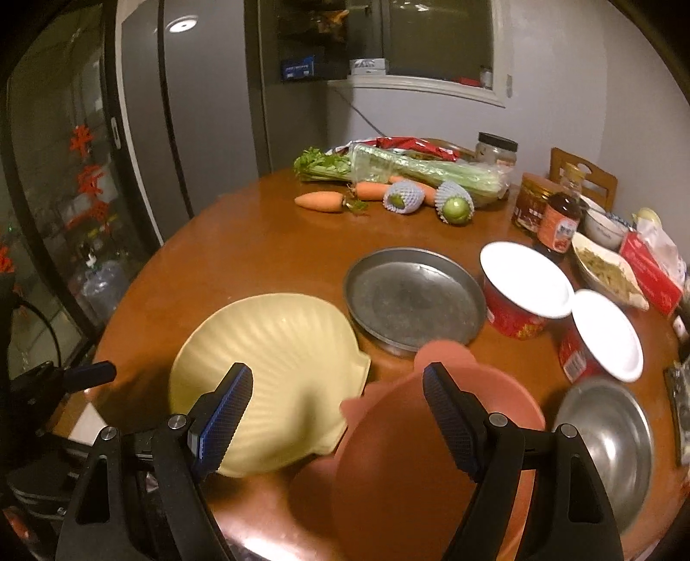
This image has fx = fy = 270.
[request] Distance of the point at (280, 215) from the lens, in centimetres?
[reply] 40.5 centimetres.
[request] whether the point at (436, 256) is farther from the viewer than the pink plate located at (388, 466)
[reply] Yes.
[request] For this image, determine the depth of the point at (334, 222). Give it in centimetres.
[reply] 38.1 centimetres.
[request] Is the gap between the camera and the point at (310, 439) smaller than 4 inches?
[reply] No.
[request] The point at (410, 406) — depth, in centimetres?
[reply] 15.8 centimetres.
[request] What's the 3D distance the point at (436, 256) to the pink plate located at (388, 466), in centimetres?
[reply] 21.8 centimetres.
